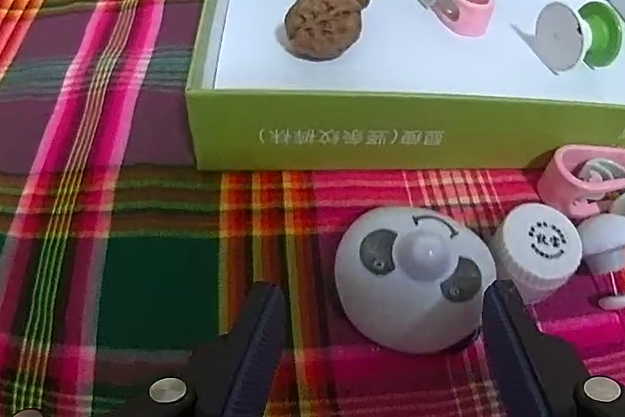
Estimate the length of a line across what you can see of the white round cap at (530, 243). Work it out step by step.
True size ≈ 2.6 cm
Edge pixels: (506, 217), (566, 281)
Apparent size = √((566 - 506)² + (281 - 217)²) = 88 px
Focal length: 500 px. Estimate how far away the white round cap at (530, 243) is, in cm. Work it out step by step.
Distance from the camera = focal length × true size / apparent size = 500 × 2.6 / 88 = 14.8 cm
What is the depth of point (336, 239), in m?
0.152
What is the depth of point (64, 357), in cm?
11.1
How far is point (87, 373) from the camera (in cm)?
11.0
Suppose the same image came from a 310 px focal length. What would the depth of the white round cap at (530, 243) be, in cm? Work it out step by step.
Distance from the camera = focal length × true size / apparent size = 310 × 2.6 / 88 = 9.2 cm
